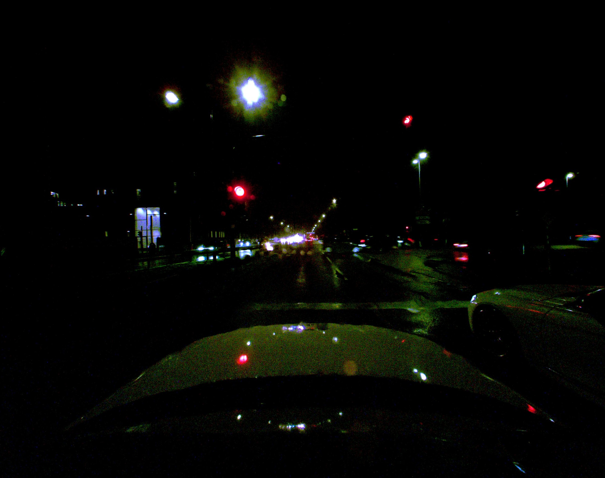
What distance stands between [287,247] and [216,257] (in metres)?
28.9

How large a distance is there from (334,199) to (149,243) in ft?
122

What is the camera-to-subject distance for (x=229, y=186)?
881 cm

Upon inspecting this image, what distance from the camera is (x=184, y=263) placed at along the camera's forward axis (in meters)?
12.6

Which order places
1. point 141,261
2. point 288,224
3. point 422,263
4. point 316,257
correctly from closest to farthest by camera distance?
point 141,261 → point 422,263 → point 316,257 → point 288,224

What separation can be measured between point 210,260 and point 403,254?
46.2ft

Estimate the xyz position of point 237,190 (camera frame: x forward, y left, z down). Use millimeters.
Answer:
(8782, 2678, -1792)

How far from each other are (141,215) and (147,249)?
422cm

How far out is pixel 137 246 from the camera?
3235 centimetres

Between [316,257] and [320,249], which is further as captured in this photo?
[320,249]

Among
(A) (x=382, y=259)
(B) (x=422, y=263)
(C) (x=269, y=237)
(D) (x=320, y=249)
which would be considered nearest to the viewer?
(B) (x=422, y=263)

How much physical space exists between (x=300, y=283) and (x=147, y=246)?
28.6m

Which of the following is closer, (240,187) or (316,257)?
(240,187)

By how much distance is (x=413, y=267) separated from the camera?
11.0 metres

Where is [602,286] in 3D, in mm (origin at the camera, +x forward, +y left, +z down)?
(1904, -2484, 408)

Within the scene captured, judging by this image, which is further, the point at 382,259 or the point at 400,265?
the point at 382,259

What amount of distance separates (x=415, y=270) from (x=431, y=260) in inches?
197

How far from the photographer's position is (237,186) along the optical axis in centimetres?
887

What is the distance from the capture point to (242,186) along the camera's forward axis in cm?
892

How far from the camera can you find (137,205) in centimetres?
4273

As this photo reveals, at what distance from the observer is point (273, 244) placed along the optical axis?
62.3 ft

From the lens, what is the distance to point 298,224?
1671 inches

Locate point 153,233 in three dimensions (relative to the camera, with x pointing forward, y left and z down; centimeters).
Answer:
(2865, 1936, -56)
